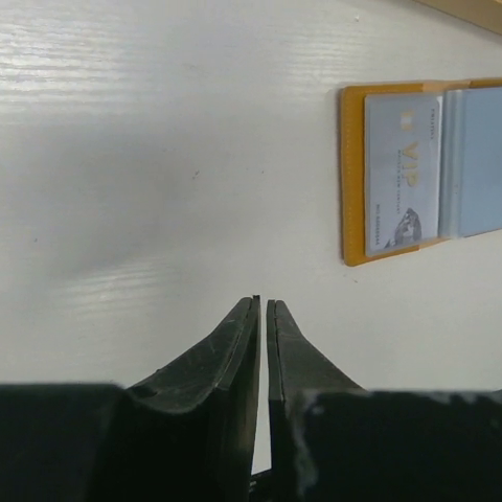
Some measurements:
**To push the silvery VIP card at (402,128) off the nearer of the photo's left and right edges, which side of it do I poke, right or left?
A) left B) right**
A) left

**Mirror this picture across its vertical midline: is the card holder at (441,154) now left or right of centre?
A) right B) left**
B) left

